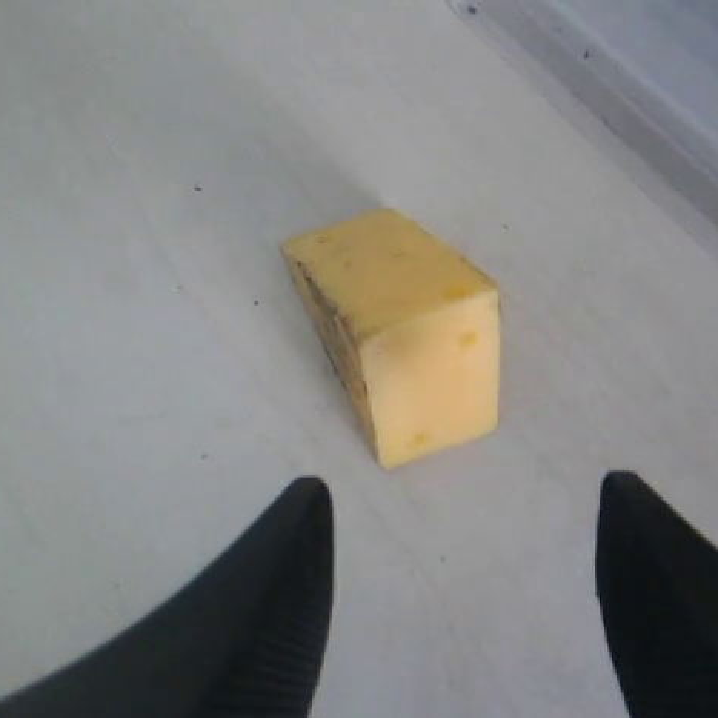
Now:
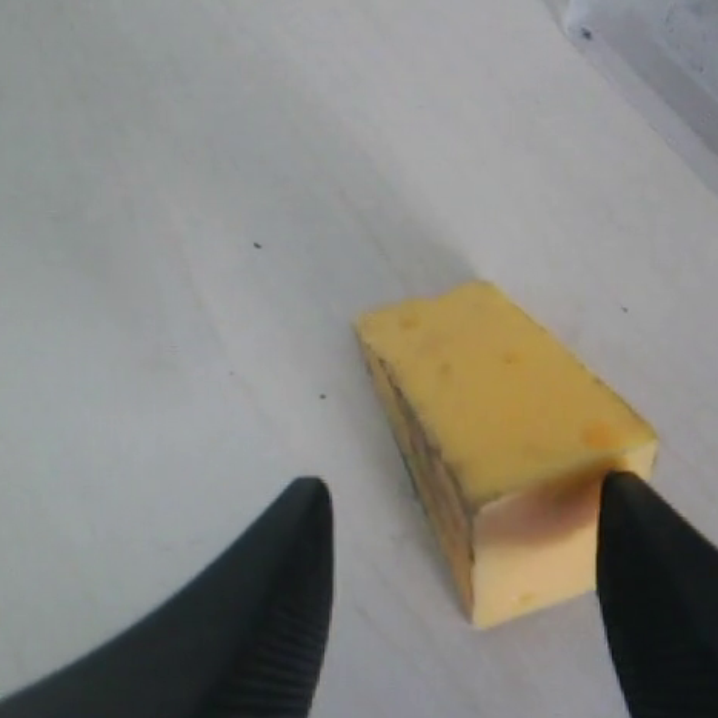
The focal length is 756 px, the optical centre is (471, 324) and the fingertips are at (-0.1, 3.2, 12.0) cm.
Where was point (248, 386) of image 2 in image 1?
[193, 297]
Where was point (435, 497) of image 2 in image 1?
[343, 360]
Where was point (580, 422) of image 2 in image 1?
[444, 285]
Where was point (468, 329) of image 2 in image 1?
[367, 233]
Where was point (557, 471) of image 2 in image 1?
[424, 314]
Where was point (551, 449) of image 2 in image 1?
[420, 302]
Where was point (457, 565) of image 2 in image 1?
[362, 410]
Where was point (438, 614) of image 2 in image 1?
[358, 463]
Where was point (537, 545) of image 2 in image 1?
[420, 380]
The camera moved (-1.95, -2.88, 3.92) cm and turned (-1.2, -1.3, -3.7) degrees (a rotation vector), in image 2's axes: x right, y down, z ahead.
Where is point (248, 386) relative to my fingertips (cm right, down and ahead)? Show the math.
Same point in image 1: (193, 297)
Lens distortion: small
With the camera's turn undone = (193, 297) rotated by (1.2, 1.3, 3.7) degrees = (215, 264)
Parallax in y = 264 - 386 = -122 px
Pixels from centre = 264 - 324 = -60 px
Depth = (focal length * move down - pixels from centre * move ahead) / parallax = (756 * (-2.88) - (-60) * 3.92) / (-122) = (-2177.28 - (-235.2)) / (-122) = -1942.08 / (-122) = 15.9 cm
Right of the camera = (x - centre x) * depth / focal length = (248 - 471) * 15.9 / 756 = -4.7 cm
Down from the camera = (y - centre y) * depth / focal length = (386 - 324) * 15.9 / 756 = 1.3 cm
From the fingertips = (right, down, depth) - fingertips = (-4.7, 1.3, 15.9) - (-0.1, 3.2, 12.0) = (-4.6, -1.9, 3.9) cm
If I closed now, would that point be between the fingertips? no
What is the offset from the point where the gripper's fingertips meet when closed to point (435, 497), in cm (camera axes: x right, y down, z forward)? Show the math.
Same point in image 1: (343, 360)
Lens distortion: small
With the camera's turn undone = (343, 360) rotated by (1.2, 1.3, 3.7) degrees = (359, 336)
Parallax in y = 336 - 497 = -161 px
Pixels from centre = 336 - 324 = 12 px
Depth = (focal length * move down - pixels from centre * move ahead) / parallax = (756 * (-2.88) - 12 * 3.92) / (-161) = (-2177.28 - 47.04) / (-161) = -2224.32 / (-161) = 13.8 cm
Right of the camera = (x - centre x) * depth / focal length = (435 - 471) * 13.8 / 756 = -0.7 cm
Down from the camera = (y - centre y) * depth / focal length = (497 - 324) * 13.8 / 756 = 3.2 cm
From the fingertips = (right, down, depth) - fingertips = (-0.7, 3.2, 13.8) - (-0.1, 3.2, 12.0) = (-0.6, 0.0, 1.8) cm
If I closed now, would that point be between the fingertips? no
